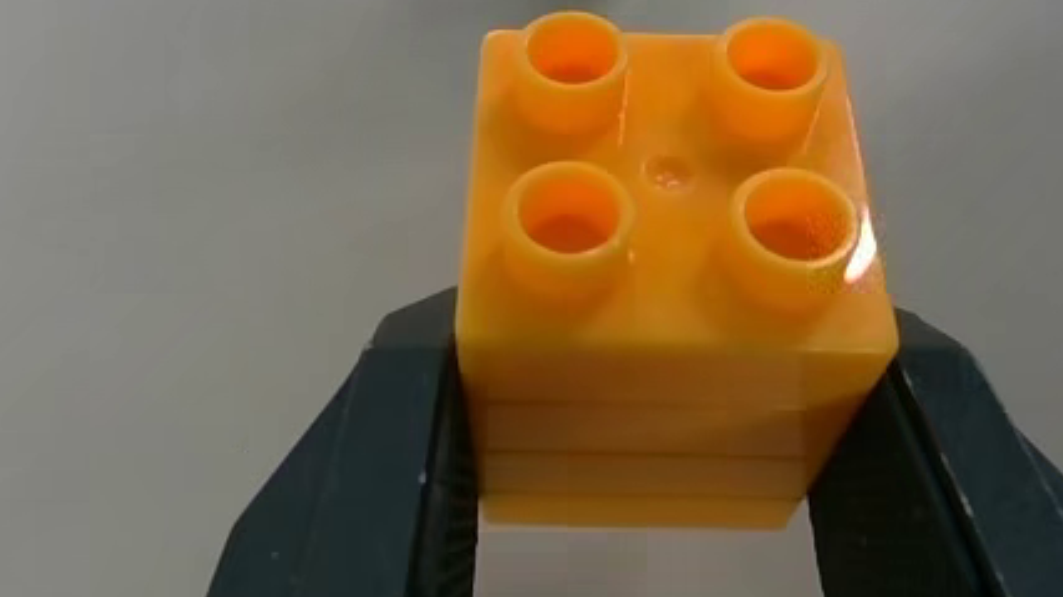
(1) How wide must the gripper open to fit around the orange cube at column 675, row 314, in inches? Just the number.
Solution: 1.3
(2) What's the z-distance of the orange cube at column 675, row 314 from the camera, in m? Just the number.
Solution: 0.073
